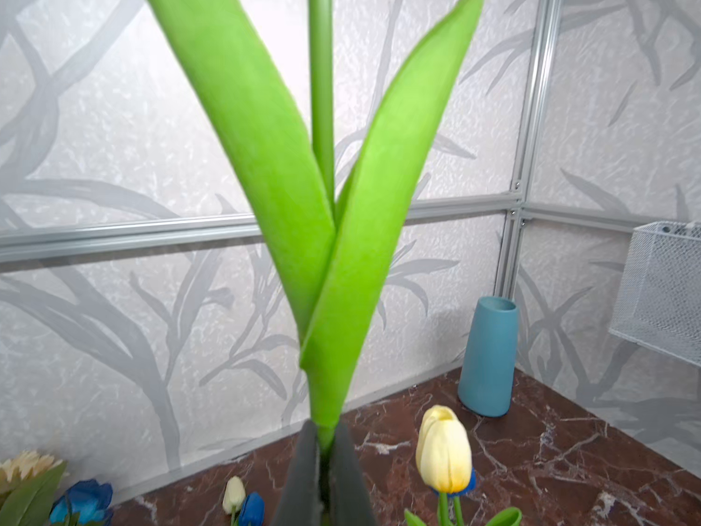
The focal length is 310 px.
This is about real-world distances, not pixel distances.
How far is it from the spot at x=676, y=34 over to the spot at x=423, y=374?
~748 millimeters

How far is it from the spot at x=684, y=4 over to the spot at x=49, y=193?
~985 millimeters

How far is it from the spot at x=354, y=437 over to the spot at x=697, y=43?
~843 millimeters

